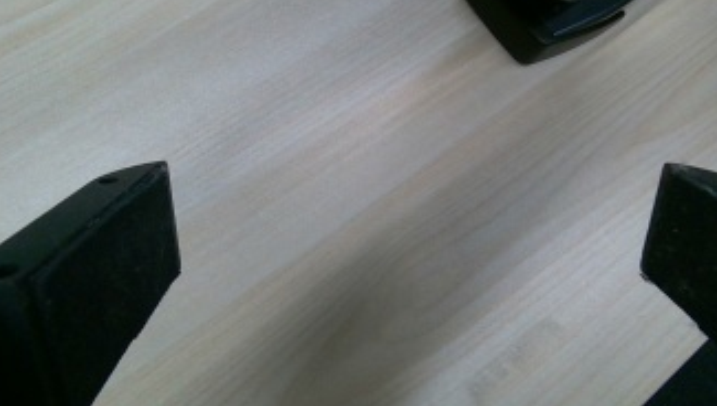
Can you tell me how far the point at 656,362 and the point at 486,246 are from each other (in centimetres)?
7.0

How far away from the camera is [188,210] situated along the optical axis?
0.517ft

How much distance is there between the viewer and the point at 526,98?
6.90 inches

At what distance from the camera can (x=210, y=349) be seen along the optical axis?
150mm

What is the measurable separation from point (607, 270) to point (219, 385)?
5.27 inches

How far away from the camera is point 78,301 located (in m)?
0.07

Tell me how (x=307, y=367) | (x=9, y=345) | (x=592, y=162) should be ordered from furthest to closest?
1. (x=592, y=162)
2. (x=307, y=367)
3. (x=9, y=345)

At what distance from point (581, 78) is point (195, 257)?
0.15 m

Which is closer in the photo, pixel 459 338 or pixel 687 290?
pixel 687 290

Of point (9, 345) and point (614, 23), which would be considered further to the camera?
point (614, 23)

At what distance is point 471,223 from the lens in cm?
16.4

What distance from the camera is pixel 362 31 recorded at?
0.17 meters

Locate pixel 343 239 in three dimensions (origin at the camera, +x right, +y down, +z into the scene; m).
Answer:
(-0.005, 0.012, 0.160)

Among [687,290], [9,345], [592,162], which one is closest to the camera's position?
[9,345]

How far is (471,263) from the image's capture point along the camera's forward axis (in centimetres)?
16.2

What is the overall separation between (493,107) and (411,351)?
91mm

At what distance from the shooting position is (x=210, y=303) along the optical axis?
153mm

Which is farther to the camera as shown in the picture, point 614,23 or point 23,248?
point 614,23

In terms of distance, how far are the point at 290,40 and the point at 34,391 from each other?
5.42 inches

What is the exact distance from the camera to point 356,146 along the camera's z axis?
0.546 ft

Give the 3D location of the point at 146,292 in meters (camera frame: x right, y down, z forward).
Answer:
(-0.037, 0.015, 0.085)

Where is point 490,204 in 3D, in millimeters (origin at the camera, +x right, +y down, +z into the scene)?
(46, 0, 166)

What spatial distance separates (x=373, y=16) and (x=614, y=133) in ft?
0.33
